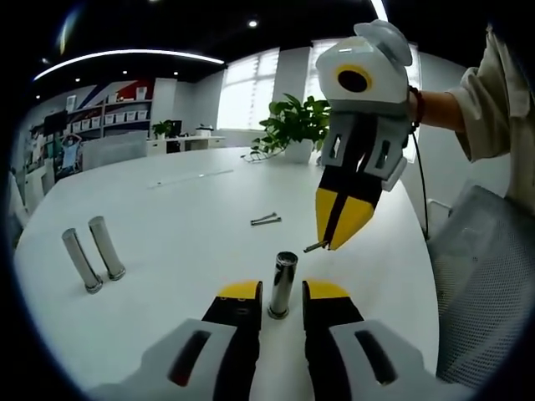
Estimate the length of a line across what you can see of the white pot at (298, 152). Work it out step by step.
Physical size ≈ 12.8 cm
Opposite edges: (285, 151), (311, 151)
Size in pixels = 311 − 285 = 26 px
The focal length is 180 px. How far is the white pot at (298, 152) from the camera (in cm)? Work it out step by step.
Distance = focal length × physical size ÷ size in pixels = 180 × 12.8 ÷ 26 = 88.6 cm
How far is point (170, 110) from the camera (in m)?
3.884
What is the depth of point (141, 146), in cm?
73.6
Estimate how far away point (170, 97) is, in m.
3.724
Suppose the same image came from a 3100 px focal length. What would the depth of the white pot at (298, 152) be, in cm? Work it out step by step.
Distance = focal length × physical size ÷ size in pixels = 3100 × 12.8 ÷ 26 = 1526.2 cm
